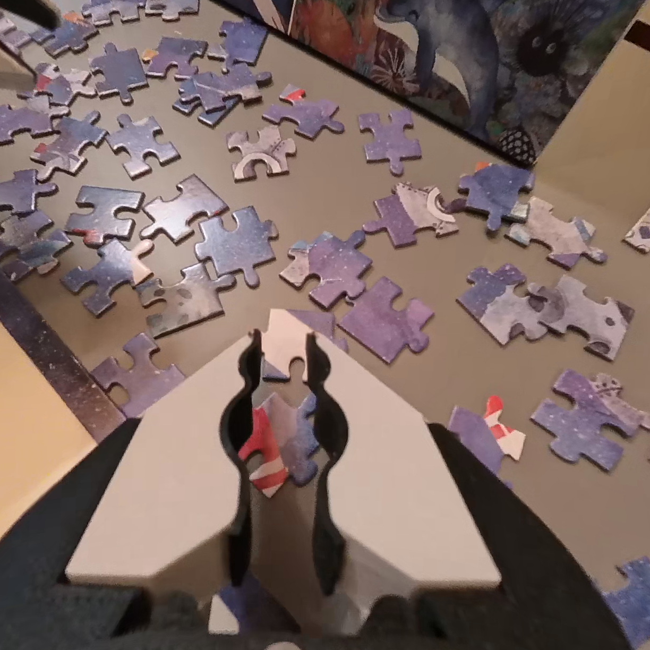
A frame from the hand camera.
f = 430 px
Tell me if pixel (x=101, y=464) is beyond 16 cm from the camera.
No
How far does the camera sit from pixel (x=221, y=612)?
12.8 cm
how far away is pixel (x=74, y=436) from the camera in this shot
15.2 cm
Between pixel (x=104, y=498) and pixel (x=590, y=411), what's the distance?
17.0 cm
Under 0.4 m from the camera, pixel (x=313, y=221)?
Yes
